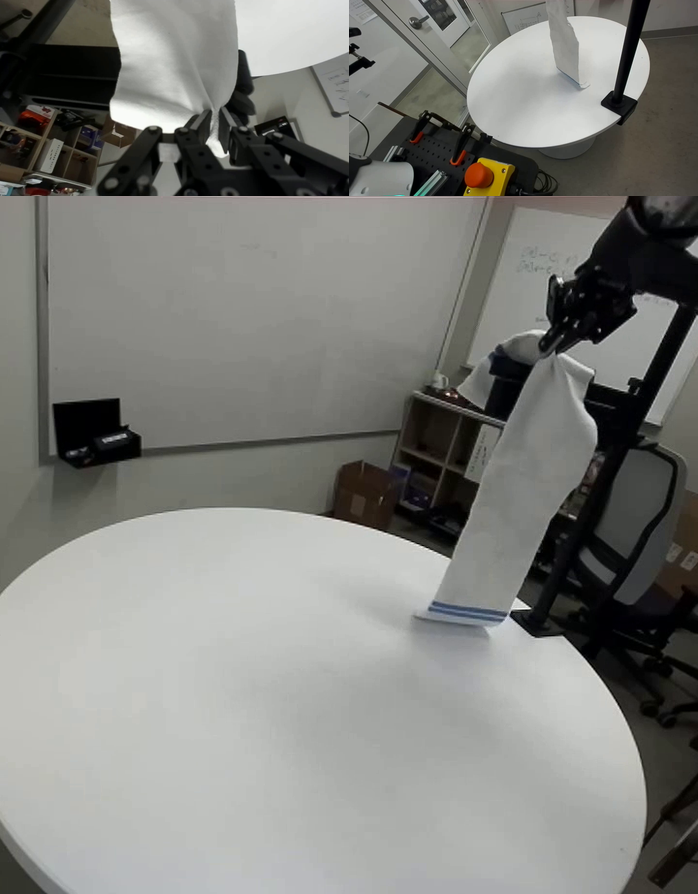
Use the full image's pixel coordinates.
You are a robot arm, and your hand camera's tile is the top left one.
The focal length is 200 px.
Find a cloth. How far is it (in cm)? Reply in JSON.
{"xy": [171, 54], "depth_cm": 17.2}
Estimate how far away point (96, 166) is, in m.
2.41
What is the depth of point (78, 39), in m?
1.67
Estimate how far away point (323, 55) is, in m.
0.68
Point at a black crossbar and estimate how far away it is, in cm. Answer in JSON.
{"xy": [73, 65], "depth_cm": 22.2}
